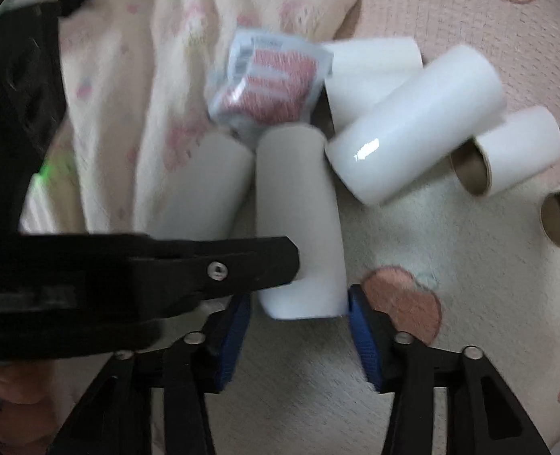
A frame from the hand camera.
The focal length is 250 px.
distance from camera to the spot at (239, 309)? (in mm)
Around 100 millimeters.
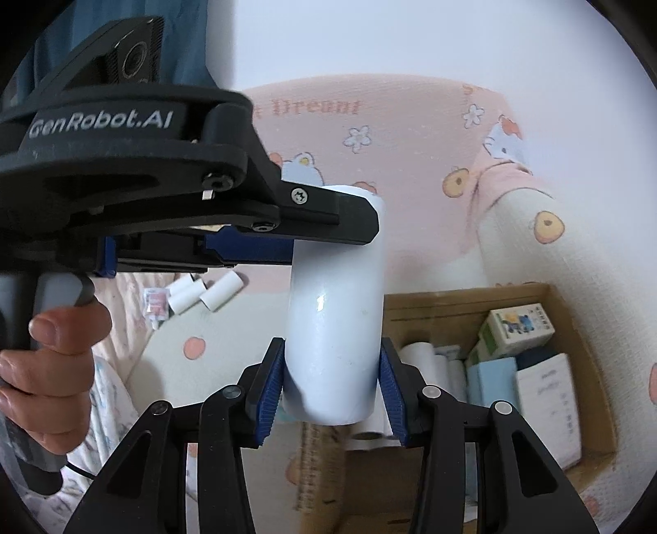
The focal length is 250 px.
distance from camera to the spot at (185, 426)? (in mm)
Around 62 millimeters.
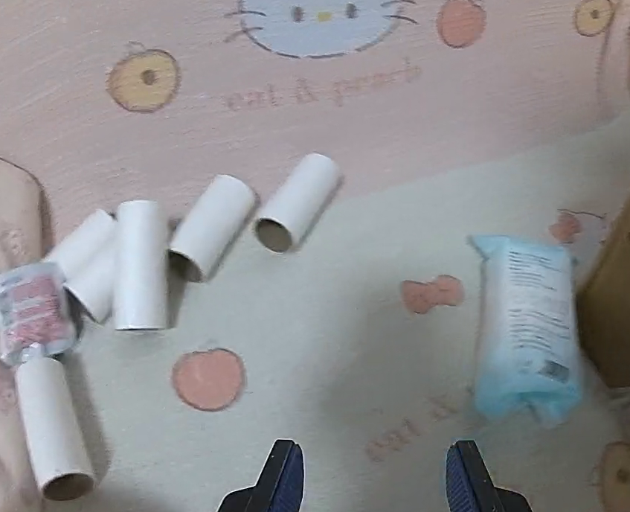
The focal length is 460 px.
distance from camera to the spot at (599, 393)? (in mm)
Around 297 millimeters.
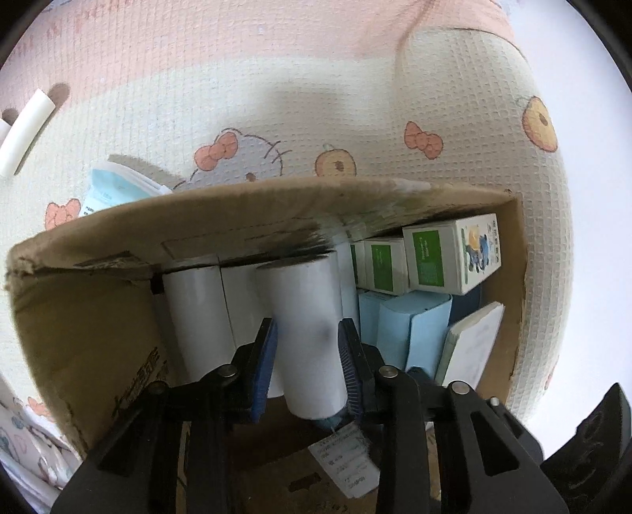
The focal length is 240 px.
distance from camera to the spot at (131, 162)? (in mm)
Around 176 millimeters.
